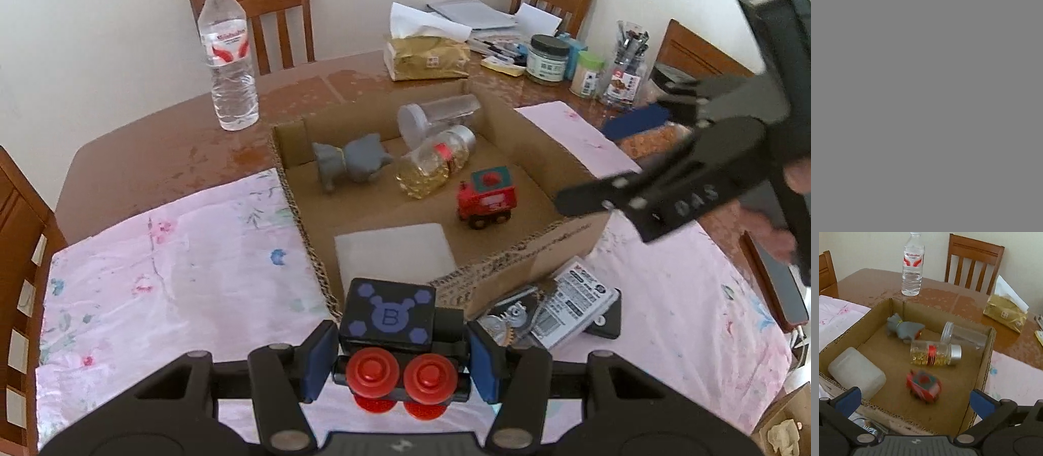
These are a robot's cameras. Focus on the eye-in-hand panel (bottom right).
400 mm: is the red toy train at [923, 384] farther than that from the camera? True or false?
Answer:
False.
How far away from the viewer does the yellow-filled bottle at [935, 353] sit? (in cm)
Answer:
The camera is 29.4 cm from the yellow-filled bottle at [935, 353].
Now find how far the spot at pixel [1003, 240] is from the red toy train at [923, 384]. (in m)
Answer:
roughly 1.158 m
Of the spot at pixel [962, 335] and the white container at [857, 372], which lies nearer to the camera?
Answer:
It looks like the white container at [857, 372] is nearer.
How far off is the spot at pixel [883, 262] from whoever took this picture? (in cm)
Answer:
Depth: 133.8 cm.
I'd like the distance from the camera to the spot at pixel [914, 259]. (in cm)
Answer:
About 44.5 cm.
